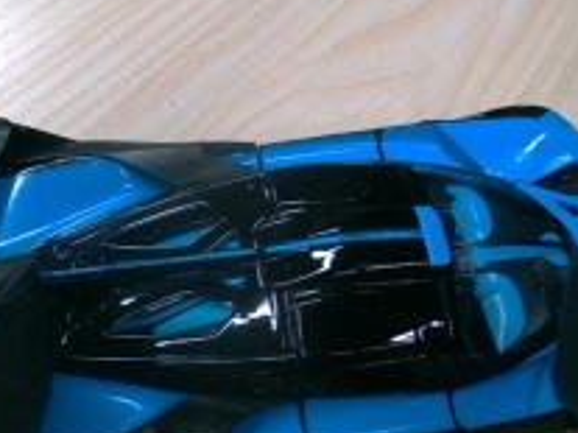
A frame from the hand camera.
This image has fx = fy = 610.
Looking at this photo, what's the depth of the spot at pixel (23,26) (inches)? Number only.
Answer: 6.7
which one is more distant the spot at pixel (531,121) or the spot at pixel (48,277)
Answer: spot at pixel (531,121)
Order the spot at pixel (319,308) and the spot at pixel (330,87) by distance to the camera: which is closest?
Answer: spot at pixel (319,308)
